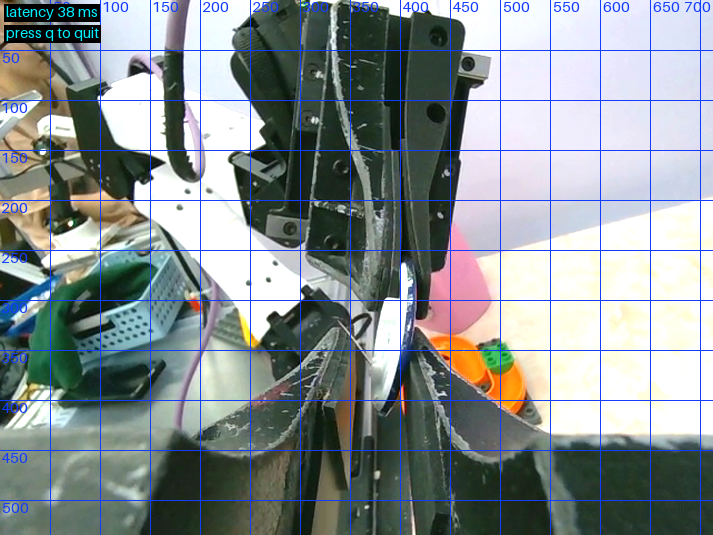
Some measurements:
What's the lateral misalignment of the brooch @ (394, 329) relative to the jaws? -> right by 0.5 cm
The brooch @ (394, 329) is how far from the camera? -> approx. 12.3 cm
